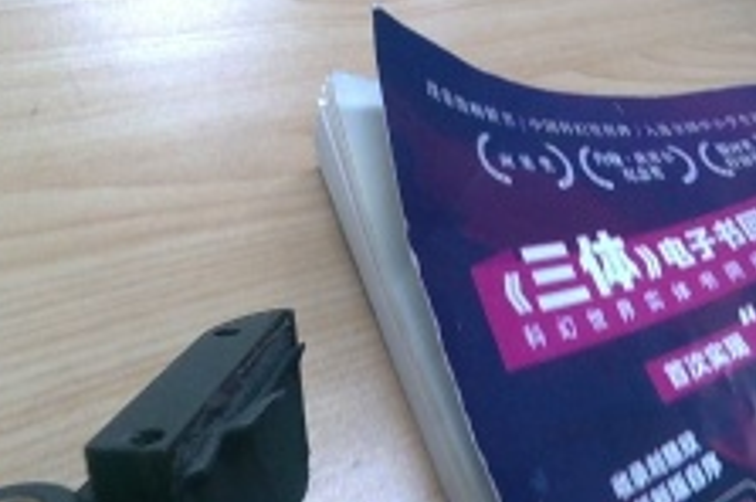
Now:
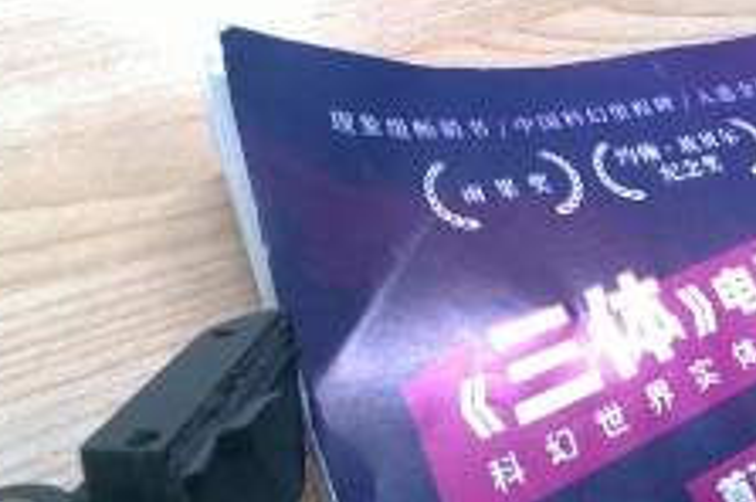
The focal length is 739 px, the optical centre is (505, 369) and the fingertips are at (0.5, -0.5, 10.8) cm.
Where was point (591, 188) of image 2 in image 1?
[579, 175]
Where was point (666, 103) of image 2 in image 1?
[625, 130]
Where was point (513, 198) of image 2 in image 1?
[531, 171]
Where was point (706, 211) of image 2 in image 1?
[653, 201]
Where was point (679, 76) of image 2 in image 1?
[633, 114]
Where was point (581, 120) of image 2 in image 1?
[571, 130]
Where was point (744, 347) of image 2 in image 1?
[679, 288]
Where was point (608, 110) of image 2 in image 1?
[588, 127]
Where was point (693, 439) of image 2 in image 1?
[648, 339]
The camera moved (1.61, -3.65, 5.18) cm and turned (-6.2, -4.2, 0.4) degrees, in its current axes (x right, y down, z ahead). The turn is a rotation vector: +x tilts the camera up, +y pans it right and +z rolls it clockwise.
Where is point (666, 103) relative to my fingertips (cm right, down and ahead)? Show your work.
In image 1: (625, 130)
Lens distortion: small
Corrected for the turn = (625, 130) rotated by (6.2, 4.2, -0.4) degrees = (686, 33)
Shift in y = 33 - 103 = -70 px
Pixels from centre = 33 - 369 = -336 px
Depth = (focal length * move down - pixels from centre * move ahead) / shift = (739 * (-3.65) - (-336) * 5.18) / (-70) = (-2697.35 - (-1740.48)) / (-70) = -956.87 / (-70) = 13.7 cm
Right of the camera = (x - centre x) * depth / focal length = (666 - 505) * 13.7 / 739 = 3.0 cm
Down from the camera = (y - centre y) * depth / focal length = (103 - 369) * 13.7 / 739 = -4.9 cm
Offset = (right, down, depth) - fingertips = (3.0, -4.9, 13.7) - (0.5, -0.5, 10.8) = (2.5, -4.4, 2.9) cm
Would the fingertips close on that exact spot? no
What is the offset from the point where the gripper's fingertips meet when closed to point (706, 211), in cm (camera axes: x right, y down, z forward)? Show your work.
In image 1: (653, 201)
Lens distortion: small
Corrected for the turn = (653, 201) rotated by (6.2, 4.2, -0.4) degrees = (714, 109)
Shift in y = 109 - 211 = -102 px
Pixels from centre = 109 - 369 = -260 px
Depth = (focal length * move down - pixels from centre * move ahead) / shift = (739 * (-3.65) - (-260) * 5.18) / (-102) = (-2697.35 - (-1346.8)) / (-102) = -1350.55 / (-102) = 13.2 cm
Right of the camera = (x - centre x) * depth / focal length = (706 - 505) * 13.2 / 739 = 3.6 cm
Down from the camera = (y - centre y) * depth / focal length = (211 - 369) * 13.2 / 739 = -2.8 cm
Offset = (right, down, depth) - fingertips = (3.6, -2.8, 13.2) - (0.5, -0.5, 10.8) = (3.1, -2.3, 2.4) cm
Would the fingertips close on that exact spot? no
